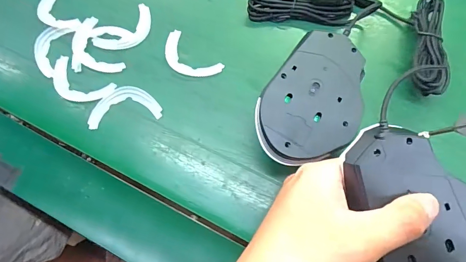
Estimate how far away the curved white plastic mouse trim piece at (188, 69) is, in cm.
31.5
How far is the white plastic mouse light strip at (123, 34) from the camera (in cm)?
33.1
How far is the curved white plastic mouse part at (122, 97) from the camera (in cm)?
29.9
